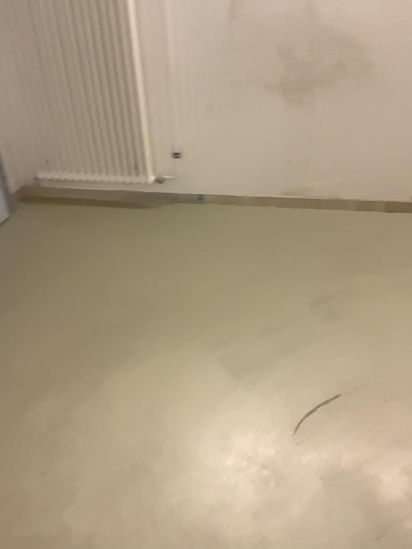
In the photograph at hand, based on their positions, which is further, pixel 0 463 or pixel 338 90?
pixel 338 90

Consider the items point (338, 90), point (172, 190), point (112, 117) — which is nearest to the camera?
point (338, 90)

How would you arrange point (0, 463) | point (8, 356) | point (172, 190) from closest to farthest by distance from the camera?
point (0, 463) → point (8, 356) → point (172, 190)

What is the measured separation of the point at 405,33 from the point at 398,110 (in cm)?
38

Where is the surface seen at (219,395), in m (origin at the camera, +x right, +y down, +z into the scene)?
(0.05, 0.45, 1.95)

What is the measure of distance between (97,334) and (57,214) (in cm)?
120

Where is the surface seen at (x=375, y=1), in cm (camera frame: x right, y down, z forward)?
(80, -129, 243)

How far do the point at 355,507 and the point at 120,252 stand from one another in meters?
1.72

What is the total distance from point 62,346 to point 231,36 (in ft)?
5.65

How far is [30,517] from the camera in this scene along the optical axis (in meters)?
1.59

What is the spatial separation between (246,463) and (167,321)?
78 cm

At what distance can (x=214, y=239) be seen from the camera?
2859 millimetres

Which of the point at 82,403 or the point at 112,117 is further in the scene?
the point at 112,117

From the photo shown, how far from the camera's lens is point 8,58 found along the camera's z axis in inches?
111

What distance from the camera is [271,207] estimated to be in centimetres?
313

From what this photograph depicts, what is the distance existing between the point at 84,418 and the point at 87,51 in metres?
1.88

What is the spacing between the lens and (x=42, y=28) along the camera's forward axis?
8.83 ft

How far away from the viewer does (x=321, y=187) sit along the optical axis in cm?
302

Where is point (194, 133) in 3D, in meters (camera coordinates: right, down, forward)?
(-0.07, -0.80, 2.96)

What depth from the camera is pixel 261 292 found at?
97.0 inches

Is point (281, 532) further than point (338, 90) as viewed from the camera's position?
No

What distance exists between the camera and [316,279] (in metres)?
2.52

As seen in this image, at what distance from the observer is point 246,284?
252cm
